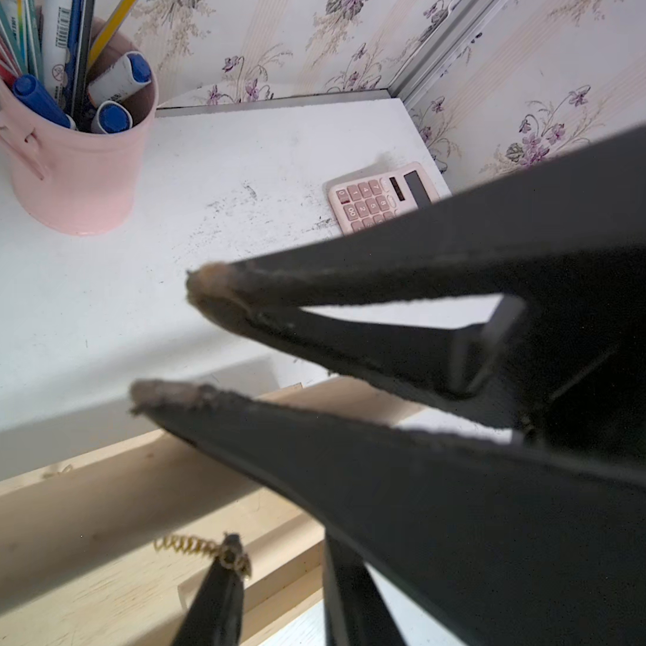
- the pink pen cup at pixel x=75, y=172 approach depth from fingertips: 21.4 cm.
- Own-frame vertical TCP shift toward the pink pen cup at pixel x=75, y=172: Up.
- left/right shift for the pink pen cup at pixel x=75, y=172: Left by 14.1 cm.
